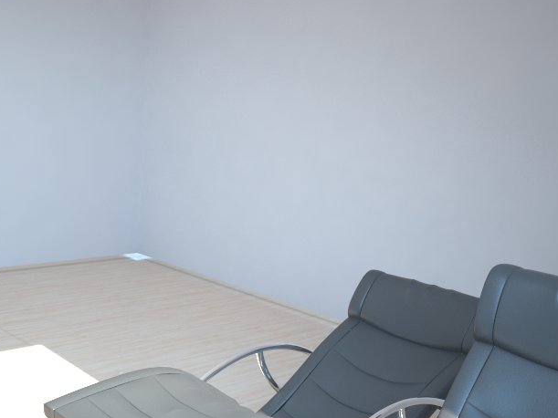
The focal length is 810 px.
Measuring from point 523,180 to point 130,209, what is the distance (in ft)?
13.5

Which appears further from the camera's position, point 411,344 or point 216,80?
point 216,80

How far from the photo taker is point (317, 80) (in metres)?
6.51

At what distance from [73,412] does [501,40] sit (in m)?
3.93

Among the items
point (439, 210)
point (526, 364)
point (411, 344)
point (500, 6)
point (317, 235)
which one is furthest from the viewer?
point (317, 235)

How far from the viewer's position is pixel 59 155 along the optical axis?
738 centimetres

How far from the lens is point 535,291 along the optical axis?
9.25 ft

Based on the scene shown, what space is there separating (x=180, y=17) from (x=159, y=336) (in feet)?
10.7

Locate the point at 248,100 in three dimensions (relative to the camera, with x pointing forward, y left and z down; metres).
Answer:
(7.04, 0.26, -0.93)

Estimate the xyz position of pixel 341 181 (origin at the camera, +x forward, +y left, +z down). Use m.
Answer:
(6.39, -0.48, -0.22)

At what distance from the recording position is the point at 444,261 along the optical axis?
19.0 feet

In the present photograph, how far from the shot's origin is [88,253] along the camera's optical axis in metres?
7.79

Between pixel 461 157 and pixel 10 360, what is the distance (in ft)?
10.8

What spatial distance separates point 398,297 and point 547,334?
3.87 feet

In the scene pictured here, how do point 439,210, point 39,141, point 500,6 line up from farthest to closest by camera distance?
1. point 39,141
2. point 439,210
3. point 500,6

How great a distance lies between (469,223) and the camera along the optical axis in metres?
5.65

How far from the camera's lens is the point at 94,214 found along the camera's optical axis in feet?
25.5

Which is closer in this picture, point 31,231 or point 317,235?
point 317,235

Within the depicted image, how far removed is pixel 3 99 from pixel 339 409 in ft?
15.2

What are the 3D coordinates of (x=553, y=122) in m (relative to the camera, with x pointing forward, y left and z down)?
(5.22, -1.73, -0.54)

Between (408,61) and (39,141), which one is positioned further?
(39,141)

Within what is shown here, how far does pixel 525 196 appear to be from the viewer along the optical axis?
5.37m

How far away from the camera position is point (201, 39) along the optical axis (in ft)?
24.3
